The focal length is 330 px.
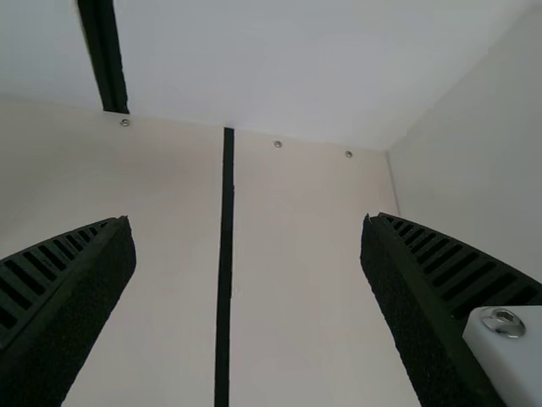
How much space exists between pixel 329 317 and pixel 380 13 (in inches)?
16.12

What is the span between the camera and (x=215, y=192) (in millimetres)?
523

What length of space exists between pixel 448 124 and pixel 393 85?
106 mm

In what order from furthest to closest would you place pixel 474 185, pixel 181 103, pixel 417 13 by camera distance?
pixel 181 103, pixel 474 185, pixel 417 13

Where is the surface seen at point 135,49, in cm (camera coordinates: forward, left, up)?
(43.6, 18.0, 20.2)

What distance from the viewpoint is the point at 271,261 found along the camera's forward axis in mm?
499

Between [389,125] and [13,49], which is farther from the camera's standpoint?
[389,125]

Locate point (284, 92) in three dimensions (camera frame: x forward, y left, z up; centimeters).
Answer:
(51.6, -2.1, 17.1)

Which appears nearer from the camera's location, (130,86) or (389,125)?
(130,86)

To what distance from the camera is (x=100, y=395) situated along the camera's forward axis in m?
0.373

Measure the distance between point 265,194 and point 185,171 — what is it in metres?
0.132

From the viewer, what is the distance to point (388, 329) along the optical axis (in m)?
0.502

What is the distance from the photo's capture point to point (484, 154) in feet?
1.467

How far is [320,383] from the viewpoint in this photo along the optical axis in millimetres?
442

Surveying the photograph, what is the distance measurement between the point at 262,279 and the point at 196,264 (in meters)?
0.095

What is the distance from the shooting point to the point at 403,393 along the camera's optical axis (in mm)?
465

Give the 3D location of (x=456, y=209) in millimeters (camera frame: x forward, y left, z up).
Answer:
(486, -271, -9)

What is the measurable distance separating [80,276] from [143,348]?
377 millimetres

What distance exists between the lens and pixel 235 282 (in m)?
0.470

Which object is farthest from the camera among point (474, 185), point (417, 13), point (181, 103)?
point (181, 103)

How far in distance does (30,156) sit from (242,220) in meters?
0.318

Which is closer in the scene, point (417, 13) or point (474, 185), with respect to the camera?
point (417, 13)

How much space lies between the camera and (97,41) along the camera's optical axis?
0.423m
